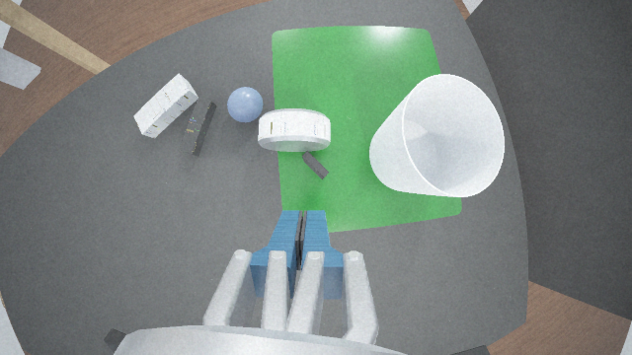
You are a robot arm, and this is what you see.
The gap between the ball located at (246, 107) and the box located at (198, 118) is 28 millimetres.
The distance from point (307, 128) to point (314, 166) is 45 millimetres.
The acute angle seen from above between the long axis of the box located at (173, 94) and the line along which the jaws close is 37 deg.
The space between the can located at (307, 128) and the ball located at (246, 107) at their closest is 18 millimetres.
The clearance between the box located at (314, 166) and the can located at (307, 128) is 7 millimetres.
